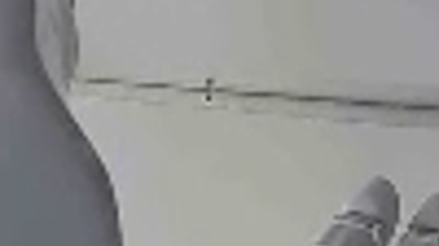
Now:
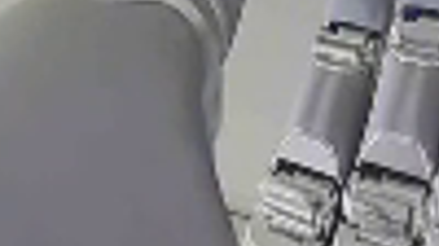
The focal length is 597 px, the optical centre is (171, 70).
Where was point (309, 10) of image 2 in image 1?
out of view
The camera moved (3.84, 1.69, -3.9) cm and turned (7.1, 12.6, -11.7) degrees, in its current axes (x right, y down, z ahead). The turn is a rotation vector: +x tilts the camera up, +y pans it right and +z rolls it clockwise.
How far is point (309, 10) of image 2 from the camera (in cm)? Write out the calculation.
In image 1: out of view, so can't triangulate
Depth ~ 89.5 cm
